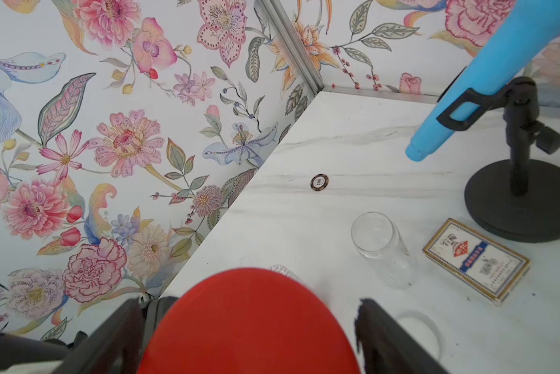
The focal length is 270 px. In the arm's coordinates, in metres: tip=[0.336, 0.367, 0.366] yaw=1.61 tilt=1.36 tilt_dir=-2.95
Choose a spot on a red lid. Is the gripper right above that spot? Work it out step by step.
Red lid: at (248, 350)
Where the gripper would land: (250, 318)
Gap right in the picture ≈ 0.009 m
Gap up in the picture ≈ -0.014 m
Picture right, in the arm's axes = (cos(yaw), sin(yaw)) = (cos(1.61), sin(1.61)) = (-0.039, 0.999)
Picture up, in the arm's axes = (-sin(yaw), cos(yaw)) = (-0.999, -0.039)
Move = gap right * picture right + gap up * picture up = 0.009 * (-0.039, 0.999) + (-0.014) * (-0.999, -0.039) = (0.014, 0.010) m
New position = tip + move = (0.336, 0.367) + (0.014, 0.010) = (0.350, 0.377) m
Distance to move = sqrt(0.014^2 + 0.010^2) = 0.017 m
Lined up (within 0.02 m)? 0.017 < 0.02, so yes
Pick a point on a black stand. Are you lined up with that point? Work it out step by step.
Black stand: at (525, 203)
Where the gripper would land: (250, 318)
Gap right in the picture ≈ 0.197 m
Gap up in the picture ≈ 0.187 m
Picture right, in the arm's axes = (cos(yaw), sin(yaw)) = (cos(1.61), sin(1.61)) = (-0.039, 0.999)
Picture up, in the arm's axes = (-sin(yaw), cos(yaw)) = (-0.999, -0.039)
Move = gap right * picture right + gap up * picture up = 0.197 * (-0.039, 0.999) + 0.187 * (-0.999, -0.039) = (-0.194, 0.190) m
New position = tip + move = (0.336, 0.367) + (-0.194, 0.190) = (0.142, 0.557) m
Distance to move = sqrt((-0.194)^2 + 0.190^2) = 0.272 m
Lined up (within 0.02 m)? 0.272 >= 0.02, so no
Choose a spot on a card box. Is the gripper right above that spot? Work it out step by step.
Card box: at (476, 261)
Where the gripper would land: (250, 318)
Gap right in the picture ≈ 0.117 m
Gap up in the picture ≈ 0.142 m
Picture right, in the arm's axes = (cos(yaw), sin(yaw)) = (cos(1.61), sin(1.61)) = (-0.039, 0.999)
Picture up, in the arm's axes = (-sin(yaw), cos(yaw)) = (-0.999, -0.039)
Move = gap right * picture right + gap up * picture up = 0.117 * (-0.039, 0.999) + 0.142 * (-0.999, -0.039) = (-0.146, 0.111) m
New position = tip + move = (0.336, 0.367) + (-0.146, 0.111) = (0.190, 0.478) m
Distance to move = sqrt((-0.146)^2 + 0.111^2) = 0.183 m
Lined up (within 0.02 m)? 0.183 >= 0.02, so no
